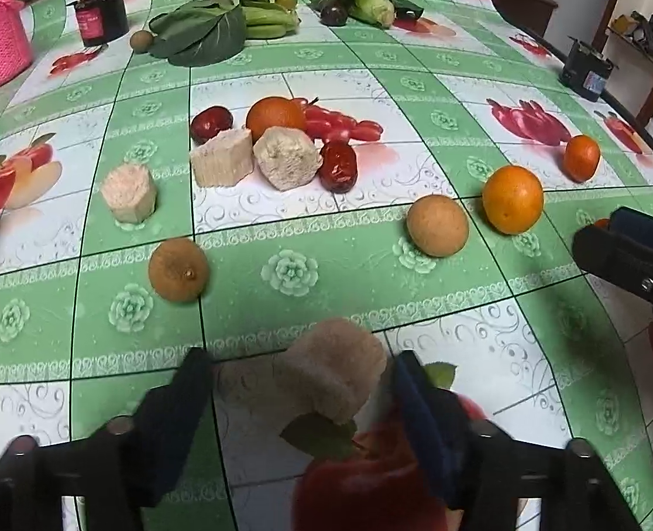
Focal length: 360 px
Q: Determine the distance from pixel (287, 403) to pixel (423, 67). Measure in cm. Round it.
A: 29cm.
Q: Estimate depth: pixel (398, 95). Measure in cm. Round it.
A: 24cm.
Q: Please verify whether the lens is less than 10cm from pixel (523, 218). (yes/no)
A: No.
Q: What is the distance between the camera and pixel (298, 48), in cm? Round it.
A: 27cm.
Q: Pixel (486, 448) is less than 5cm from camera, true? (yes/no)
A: No.
